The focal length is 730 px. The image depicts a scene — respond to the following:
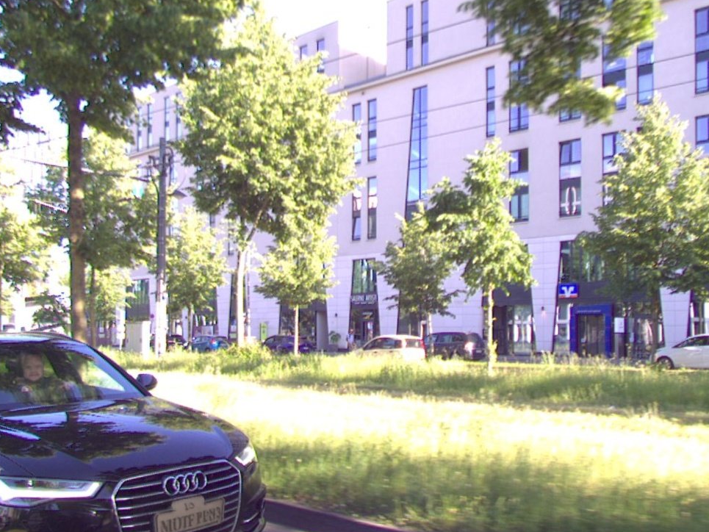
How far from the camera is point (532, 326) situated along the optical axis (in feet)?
149

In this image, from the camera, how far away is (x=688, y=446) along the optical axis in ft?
27.5

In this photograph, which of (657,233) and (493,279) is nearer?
(493,279)

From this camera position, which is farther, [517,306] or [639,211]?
[517,306]

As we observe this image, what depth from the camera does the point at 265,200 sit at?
24896mm

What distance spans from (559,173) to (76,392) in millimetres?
42585

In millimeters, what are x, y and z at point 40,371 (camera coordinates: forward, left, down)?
(6449, 2771, 908)

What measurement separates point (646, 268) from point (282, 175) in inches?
601

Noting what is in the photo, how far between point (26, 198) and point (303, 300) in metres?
14.2

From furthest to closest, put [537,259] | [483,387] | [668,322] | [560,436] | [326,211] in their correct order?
[668,322] → [326,211] → [537,259] → [483,387] → [560,436]

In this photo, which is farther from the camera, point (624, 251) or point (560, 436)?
point (624, 251)

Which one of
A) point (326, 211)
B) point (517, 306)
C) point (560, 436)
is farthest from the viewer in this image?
point (517, 306)

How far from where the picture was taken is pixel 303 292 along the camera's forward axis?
131 ft

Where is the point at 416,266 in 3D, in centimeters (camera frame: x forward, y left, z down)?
(3327, -281, 3)

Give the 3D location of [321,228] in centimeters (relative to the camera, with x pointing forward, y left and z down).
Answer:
(2699, 120, -134)

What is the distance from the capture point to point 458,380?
17.4 metres

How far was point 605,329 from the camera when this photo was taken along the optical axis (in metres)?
46.2

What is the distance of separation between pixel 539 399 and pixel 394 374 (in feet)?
14.1

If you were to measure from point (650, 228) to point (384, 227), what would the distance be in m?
26.8

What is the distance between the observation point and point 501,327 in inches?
1983

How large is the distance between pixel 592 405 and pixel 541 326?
31665 mm

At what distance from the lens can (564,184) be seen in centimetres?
4487

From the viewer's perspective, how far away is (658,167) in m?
27.9
